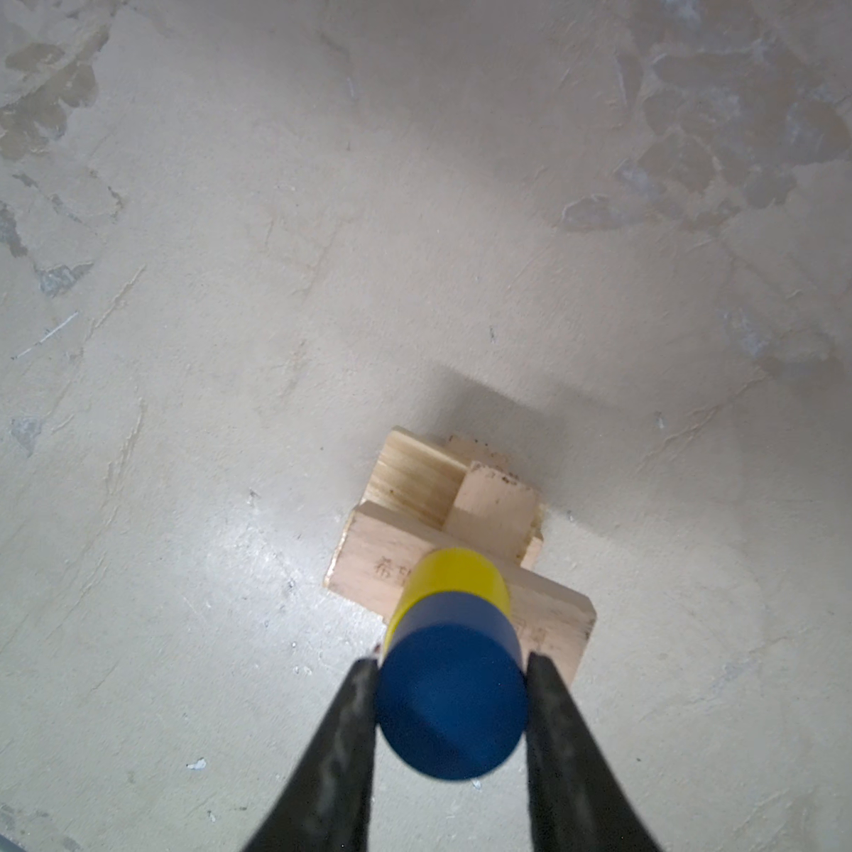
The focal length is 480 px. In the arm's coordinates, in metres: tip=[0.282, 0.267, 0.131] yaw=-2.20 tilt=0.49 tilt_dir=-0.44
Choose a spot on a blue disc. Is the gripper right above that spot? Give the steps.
Blue disc: pixel (451, 708)
Spot straight below the gripper: (446, 693)
Error right in the image: about 0.001 m
Error up in the image: about -0.002 m
Image right, in the arm's axes = (cos(yaw), sin(yaw)) = (cos(-2.20), sin(-2.20)) = (-0.589, -0.808)
Image up, in the arm's axes = (-sin(yaw), cos(yaw)) = (0.808, -0.589)
Move = error right * image right + error up * image up = 0.001 * (-0.589, -0.808) + (-0.002) * (0.808, -0.589) = (-0.002, 0.000) m
Goal = tip + move = (0.282, 0.267) + (-0.002, 0.000) = (0.280, 0.267) m
Distance to move = sqrt((-0.002)^2 + 0.000^2) = 0.002 m
Lined up (within 0.02 m)? 0.002 < 0.02, so yes
